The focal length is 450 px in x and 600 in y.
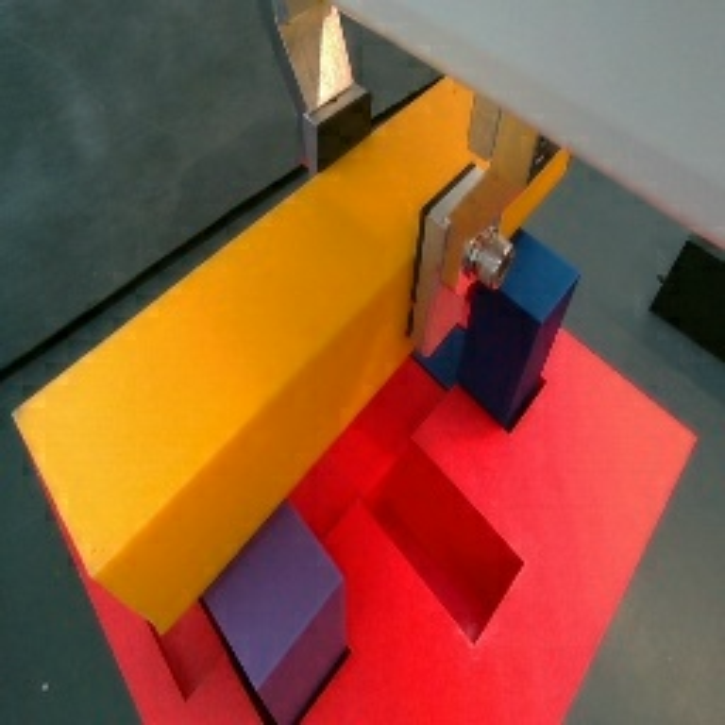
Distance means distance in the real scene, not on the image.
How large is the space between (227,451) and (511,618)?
129 millimetres

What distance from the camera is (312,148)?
0.128 metres

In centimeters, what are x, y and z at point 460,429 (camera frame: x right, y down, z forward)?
(5.0, 2.2, 20.8)

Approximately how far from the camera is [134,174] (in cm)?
32.3

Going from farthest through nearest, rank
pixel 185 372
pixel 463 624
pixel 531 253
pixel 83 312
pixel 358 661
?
pixel 83 312, pixel 463 624, pixel 531 253, pixel 358 661, pixel 185 372

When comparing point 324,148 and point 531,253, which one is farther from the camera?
point 531,253

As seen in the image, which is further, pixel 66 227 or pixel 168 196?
pixel 168 196

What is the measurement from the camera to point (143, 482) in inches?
3.37

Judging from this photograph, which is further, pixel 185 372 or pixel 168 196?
pixel 168 196

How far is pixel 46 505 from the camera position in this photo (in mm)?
248

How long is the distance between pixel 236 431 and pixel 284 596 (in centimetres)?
4.4

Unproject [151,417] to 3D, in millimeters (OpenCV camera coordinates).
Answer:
(-42, 8, 92)

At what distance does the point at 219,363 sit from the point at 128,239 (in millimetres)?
269

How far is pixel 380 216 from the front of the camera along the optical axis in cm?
12.3

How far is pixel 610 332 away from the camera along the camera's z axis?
1.015 feet

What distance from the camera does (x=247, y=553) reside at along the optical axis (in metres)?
0.122

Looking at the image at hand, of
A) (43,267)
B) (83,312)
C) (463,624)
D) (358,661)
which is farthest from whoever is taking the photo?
(83,312)

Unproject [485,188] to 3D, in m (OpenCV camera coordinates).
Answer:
(0.032, -0.032, 0.106)

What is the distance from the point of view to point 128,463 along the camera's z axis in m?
0.087

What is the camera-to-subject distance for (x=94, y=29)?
0.309 m

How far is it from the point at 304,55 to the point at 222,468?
0.282 ft

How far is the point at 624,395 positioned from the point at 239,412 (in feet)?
0.661

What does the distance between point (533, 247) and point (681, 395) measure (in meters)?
0.176
